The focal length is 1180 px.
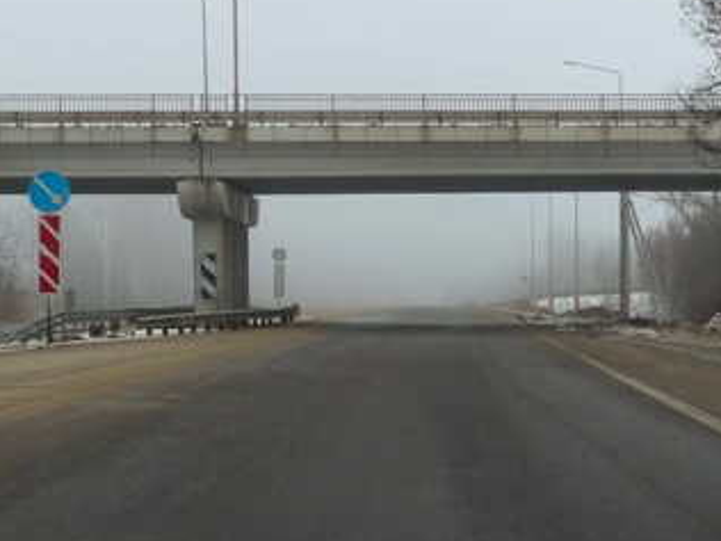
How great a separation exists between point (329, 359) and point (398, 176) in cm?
2048

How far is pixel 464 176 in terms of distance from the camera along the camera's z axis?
4067 cm

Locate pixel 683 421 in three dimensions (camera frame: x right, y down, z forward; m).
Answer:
(3.20, 1.49, 11.55)

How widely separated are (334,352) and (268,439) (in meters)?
13.5

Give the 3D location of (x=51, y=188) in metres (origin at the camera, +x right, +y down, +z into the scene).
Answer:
(-5.86, -1.56, 22.59)

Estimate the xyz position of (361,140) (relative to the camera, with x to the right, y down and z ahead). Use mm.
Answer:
(49, -4401, 39954)

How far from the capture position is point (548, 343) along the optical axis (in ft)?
96.3

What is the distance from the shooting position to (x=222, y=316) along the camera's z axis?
38.3m

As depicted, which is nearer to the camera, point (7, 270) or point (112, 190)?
point (112, 190)

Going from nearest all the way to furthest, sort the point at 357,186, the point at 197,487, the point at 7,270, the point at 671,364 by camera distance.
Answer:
the point at 197,487 → the point at 671,364 → the point at 357,186 → the point at 7,270

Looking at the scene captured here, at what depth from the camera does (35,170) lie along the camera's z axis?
131 ft

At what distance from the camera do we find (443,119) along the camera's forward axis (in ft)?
131

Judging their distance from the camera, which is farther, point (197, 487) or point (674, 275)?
point (674, 275)

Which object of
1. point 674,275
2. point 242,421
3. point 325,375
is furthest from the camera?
point 674,275

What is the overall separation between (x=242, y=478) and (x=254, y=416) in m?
3.56

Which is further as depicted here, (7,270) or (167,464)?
(7,270)

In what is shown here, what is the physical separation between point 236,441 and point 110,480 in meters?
1.96

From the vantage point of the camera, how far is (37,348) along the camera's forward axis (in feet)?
81.3

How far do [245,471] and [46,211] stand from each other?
1495cm

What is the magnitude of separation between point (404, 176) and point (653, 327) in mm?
9979

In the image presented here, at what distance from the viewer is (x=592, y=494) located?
760cm

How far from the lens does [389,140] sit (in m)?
39.9

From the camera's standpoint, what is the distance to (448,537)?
20.9 ft
